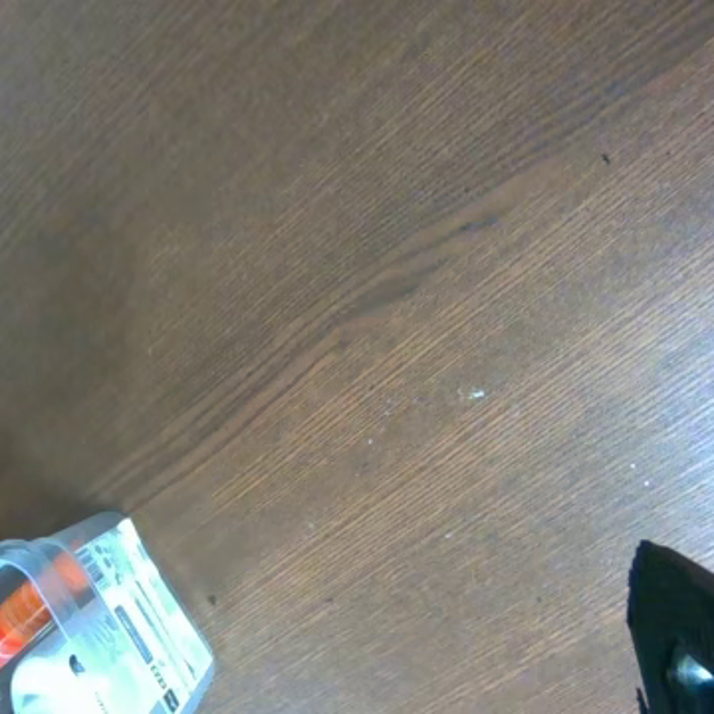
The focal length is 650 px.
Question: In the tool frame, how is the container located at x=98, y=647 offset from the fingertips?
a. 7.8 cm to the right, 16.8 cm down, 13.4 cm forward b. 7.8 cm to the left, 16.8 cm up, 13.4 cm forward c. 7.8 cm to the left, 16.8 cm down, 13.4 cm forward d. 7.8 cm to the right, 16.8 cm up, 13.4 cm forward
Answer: c

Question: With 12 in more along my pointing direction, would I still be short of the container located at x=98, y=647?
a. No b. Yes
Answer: a

